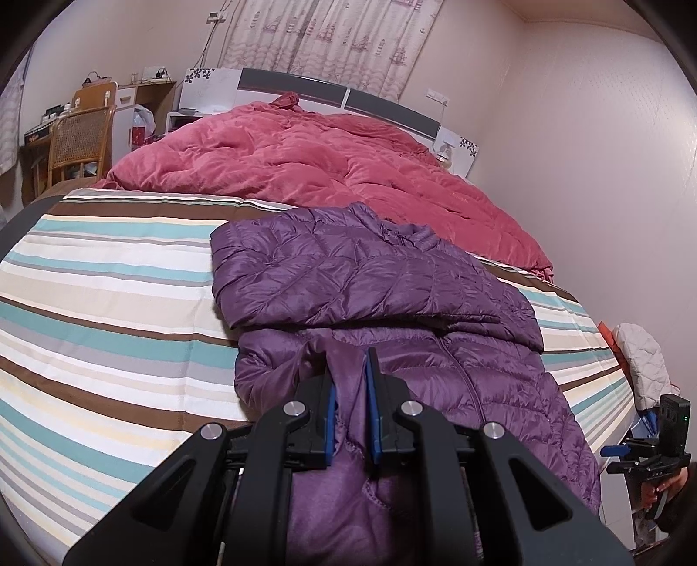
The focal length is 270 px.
Camera distance of the red quilt at 305,166, in m?
0.66 meters.

Has the spot at pixel 543,183 got more than 3 meters of space between it and the camera?
No.

For my depth test, please say which of the spot at pixel 441,141 and the headboard at 305,87 is the farther object.
The spot at pixel 441,141.

Quick one: depth of the spot at pixel 367,156, in m?
0.97 meters.

The spot at pixel 156,291 vs the spot at pixel 494,189: is the first one nearer the camera?
Yes.

What distance is the spot at pixel 154,419 from the camera at, in m?
0.16 meters.

How far away from the viewer does the spot at pixel 373,132 sit, in m?
1.72 meters.

